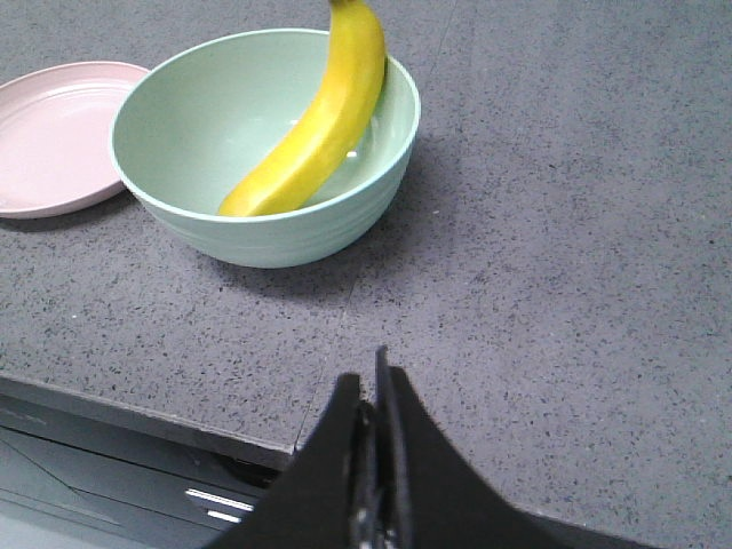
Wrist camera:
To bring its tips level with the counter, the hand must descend 200mm.
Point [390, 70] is 92mm above the counter.
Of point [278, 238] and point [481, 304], point [278, 238] is higher.
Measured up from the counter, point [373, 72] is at 97mm.
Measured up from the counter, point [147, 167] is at 68mm.
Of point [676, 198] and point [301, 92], point [676, 198] is lower.
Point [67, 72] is 22mm above the counter.
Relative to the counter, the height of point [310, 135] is 69mm.
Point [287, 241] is 73mm above the counter.
